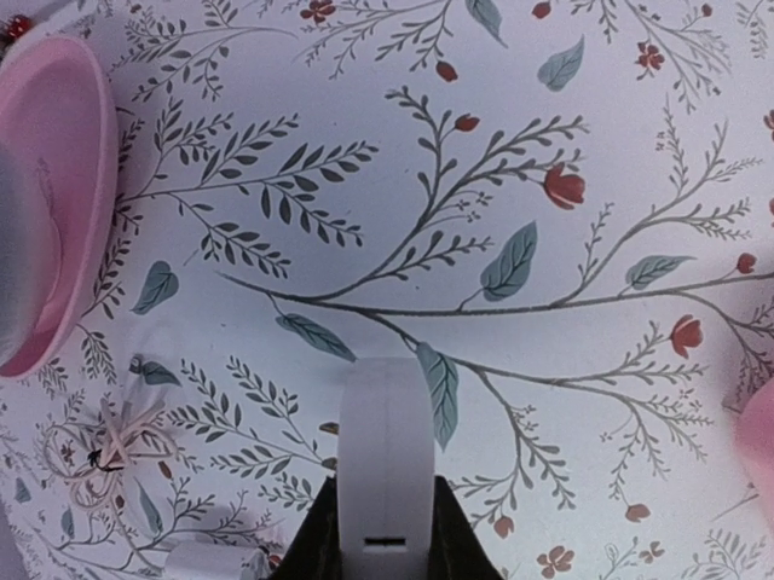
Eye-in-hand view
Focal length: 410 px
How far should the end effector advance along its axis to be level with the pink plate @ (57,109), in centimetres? About 13.9 centimetres along the axis.
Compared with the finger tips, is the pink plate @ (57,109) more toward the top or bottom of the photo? The pink plate @ (57,109) is closer to the top edge than the finger tips.
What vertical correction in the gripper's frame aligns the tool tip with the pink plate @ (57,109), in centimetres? Move the gripper 10.5 centimetres up.
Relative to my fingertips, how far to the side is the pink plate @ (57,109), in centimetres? Looks like 19.3 centimetres to the left.
